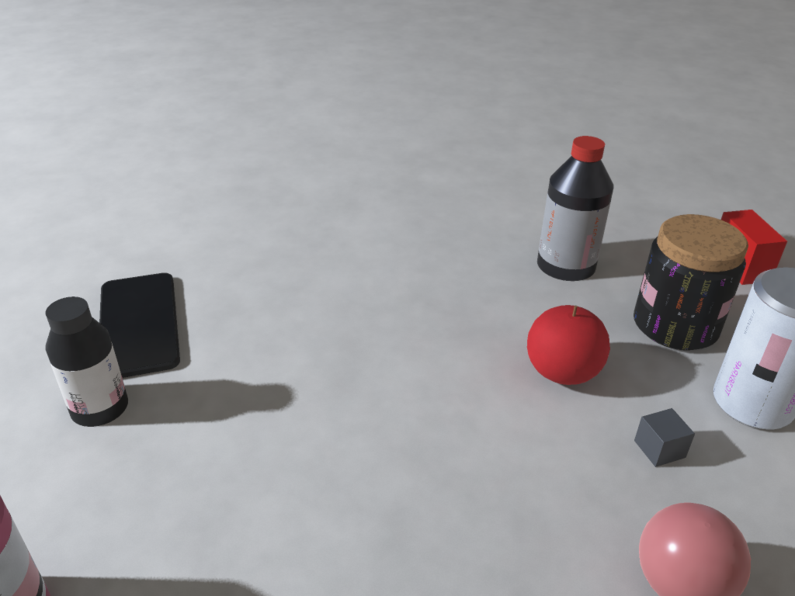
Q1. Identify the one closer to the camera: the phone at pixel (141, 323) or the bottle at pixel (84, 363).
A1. bottle

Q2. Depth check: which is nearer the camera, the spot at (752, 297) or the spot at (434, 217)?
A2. spot at (752, 297)

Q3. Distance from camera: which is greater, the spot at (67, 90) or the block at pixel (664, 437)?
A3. spot at (67, 90)

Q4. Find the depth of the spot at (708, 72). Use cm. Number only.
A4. 124.7

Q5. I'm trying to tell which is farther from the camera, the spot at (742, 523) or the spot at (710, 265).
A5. spot at (710, 265)

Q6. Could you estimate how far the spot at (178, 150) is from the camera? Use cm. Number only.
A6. 99.1

